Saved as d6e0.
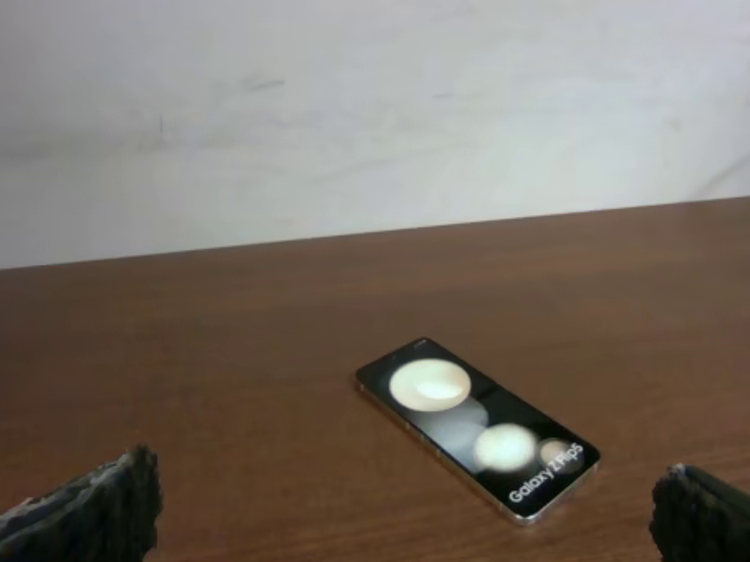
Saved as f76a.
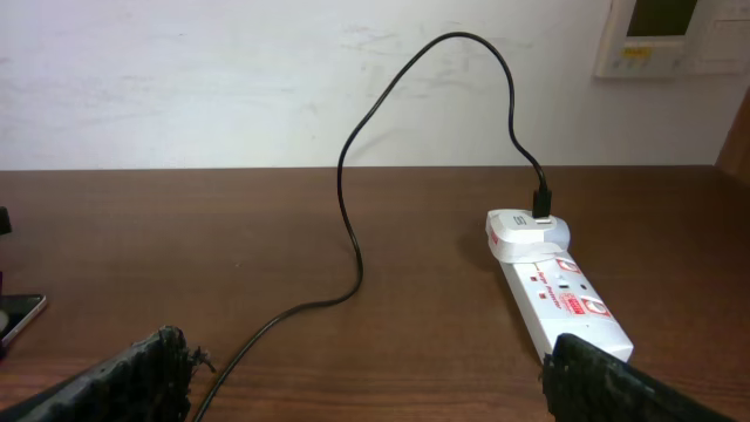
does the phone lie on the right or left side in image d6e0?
right
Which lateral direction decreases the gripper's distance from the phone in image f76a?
left
